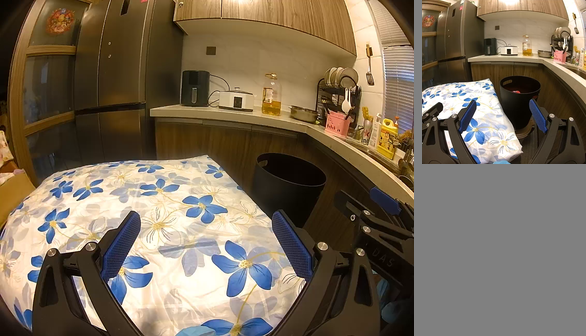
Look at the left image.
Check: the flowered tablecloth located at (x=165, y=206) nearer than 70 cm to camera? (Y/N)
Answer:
Y
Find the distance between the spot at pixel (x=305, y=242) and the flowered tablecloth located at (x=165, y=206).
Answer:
30.8 cm
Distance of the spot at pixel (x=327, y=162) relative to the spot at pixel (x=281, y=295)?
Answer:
65.9 cm
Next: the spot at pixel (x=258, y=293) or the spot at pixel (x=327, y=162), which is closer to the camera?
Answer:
the spot at pixel (x=258, y=293)
